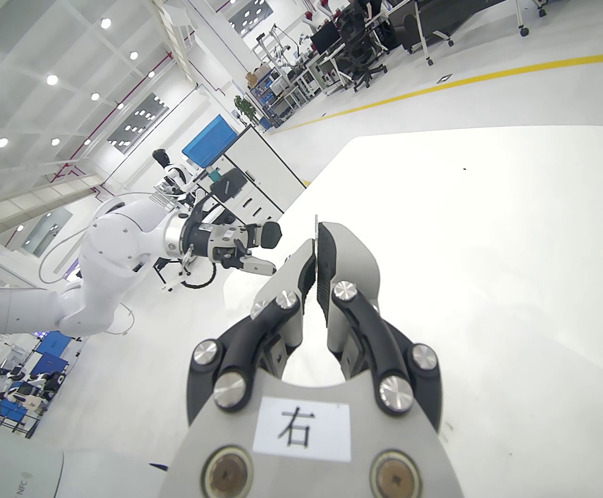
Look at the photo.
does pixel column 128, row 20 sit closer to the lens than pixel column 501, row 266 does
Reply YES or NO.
NO
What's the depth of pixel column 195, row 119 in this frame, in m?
About 5.72 m
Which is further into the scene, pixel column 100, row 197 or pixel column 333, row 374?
Pixel column 100, row 197
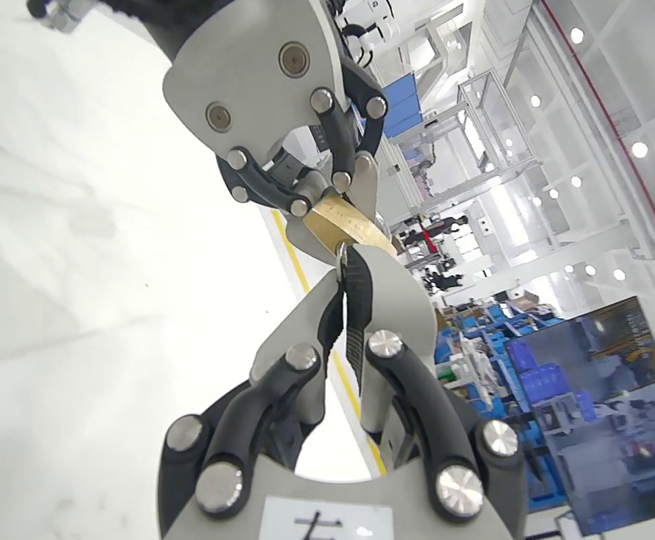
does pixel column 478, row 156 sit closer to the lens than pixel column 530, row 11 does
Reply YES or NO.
YES
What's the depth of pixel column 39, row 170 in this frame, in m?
About 0.25 m
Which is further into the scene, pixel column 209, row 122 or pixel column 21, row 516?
Pixel column 21, row 516
